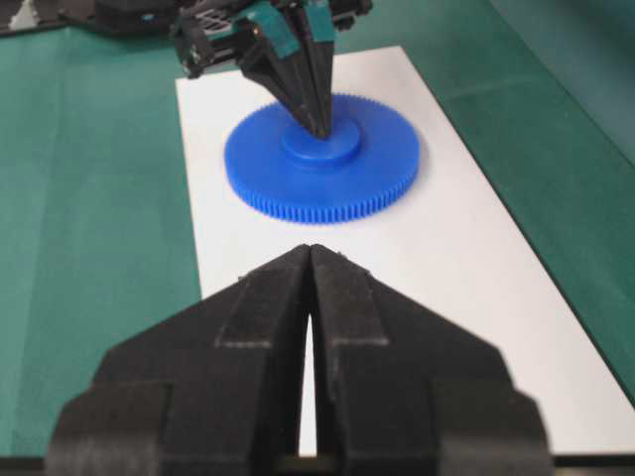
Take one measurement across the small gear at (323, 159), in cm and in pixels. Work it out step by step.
True size ≈ 14.9 cm
Endpoints: (228, 174), (419, 146)
Size in the image = √((419 − 228)² + (174 − 146)²) = 193 px
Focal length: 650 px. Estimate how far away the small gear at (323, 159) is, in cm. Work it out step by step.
Distance = focal length × true size / size in the image = 650 × 14.9 / 193 = 50.2 cm
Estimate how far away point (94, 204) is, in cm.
50.0
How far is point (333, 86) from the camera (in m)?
0.597
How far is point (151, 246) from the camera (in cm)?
46.3
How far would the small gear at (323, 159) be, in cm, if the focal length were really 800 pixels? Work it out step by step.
Distance = focal length × true size / size in the image = 800 × 14.9 / 193 = 61.8 cm
